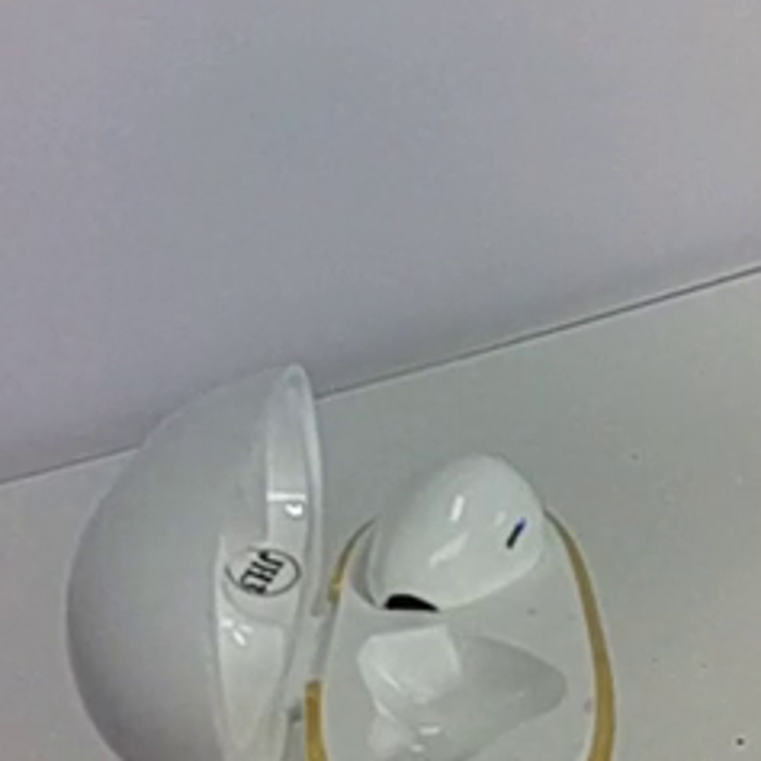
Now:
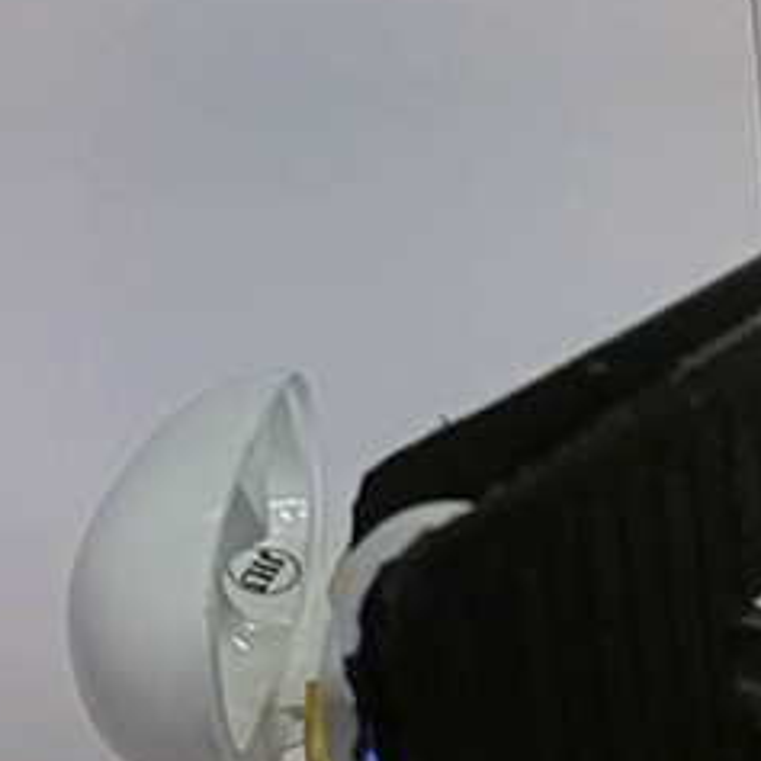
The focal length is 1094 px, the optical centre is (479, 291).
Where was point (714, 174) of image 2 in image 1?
out of view
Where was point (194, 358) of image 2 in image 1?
out of view
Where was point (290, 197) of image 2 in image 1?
out of view
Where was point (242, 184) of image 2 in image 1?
out of view
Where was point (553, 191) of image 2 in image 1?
out of view
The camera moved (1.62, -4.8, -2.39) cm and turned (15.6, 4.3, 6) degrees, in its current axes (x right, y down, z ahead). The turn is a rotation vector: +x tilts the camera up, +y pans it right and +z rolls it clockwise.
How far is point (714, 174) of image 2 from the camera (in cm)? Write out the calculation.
Same point in image 1: out of view, so can't triangulate
Depth: about 93.8 cm
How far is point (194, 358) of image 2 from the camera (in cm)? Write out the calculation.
Same point in image 1: out of view, so can't triangulate
Depth: about 64.5 cm
